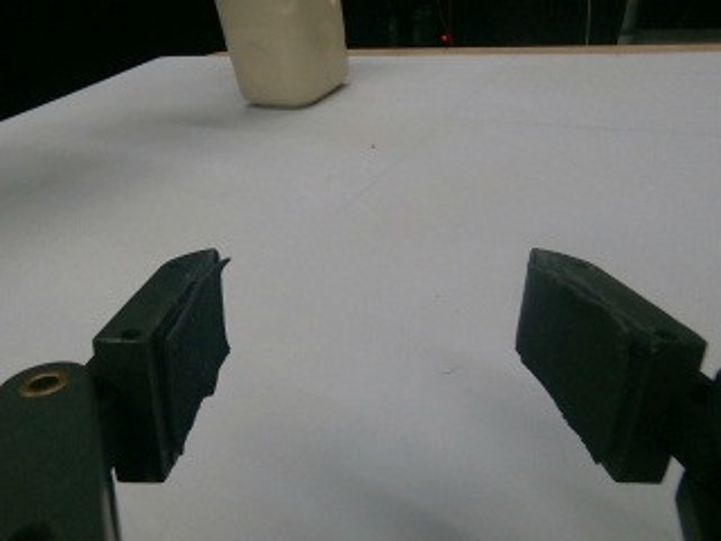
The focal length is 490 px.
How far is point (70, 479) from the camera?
5.0cm

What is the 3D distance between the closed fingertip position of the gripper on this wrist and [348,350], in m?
0.071

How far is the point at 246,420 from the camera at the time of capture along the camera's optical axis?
160 mm

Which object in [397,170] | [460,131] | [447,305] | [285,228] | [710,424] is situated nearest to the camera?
[710,424]

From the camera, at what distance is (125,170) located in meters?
0.354

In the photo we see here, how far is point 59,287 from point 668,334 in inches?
10.14

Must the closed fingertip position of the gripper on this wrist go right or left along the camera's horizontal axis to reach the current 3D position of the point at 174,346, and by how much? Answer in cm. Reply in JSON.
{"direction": "left", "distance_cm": 3.0}

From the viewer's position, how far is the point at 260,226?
259mm

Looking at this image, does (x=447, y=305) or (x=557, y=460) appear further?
(x=447, y=305)

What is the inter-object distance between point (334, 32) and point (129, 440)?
0.394 m

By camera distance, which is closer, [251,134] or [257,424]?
[257,424]

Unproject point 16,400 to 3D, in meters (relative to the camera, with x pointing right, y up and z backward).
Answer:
(-0.045, -0.017, -0.061)

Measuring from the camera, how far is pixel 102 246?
26.6cm

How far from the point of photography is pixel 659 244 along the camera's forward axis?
0.667ft

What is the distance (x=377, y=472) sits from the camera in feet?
0.459

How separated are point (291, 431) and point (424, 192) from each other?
0.505ft

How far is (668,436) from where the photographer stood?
73 mm

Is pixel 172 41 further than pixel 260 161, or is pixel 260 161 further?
pixel 172 41

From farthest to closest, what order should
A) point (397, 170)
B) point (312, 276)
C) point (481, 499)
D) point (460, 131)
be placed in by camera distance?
point (460, 131) → point (397, 170) → point (312, 276) → point (481, 499)

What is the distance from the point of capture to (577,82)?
361mm

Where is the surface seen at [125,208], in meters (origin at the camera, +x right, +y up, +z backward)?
(-0.150, 0.039, -0.303)

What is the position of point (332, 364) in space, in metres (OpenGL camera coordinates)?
(-0.010, -0.033, -0.175)

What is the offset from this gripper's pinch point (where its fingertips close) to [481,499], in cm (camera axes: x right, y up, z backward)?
(2.9, -5.4, -1.8)

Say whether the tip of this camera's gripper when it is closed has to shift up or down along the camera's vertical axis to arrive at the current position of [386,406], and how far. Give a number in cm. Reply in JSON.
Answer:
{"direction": "down", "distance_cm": 3.7}

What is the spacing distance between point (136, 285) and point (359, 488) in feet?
0.502

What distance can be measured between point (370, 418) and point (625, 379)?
9.5 centimetres

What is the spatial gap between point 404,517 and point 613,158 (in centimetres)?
21.9
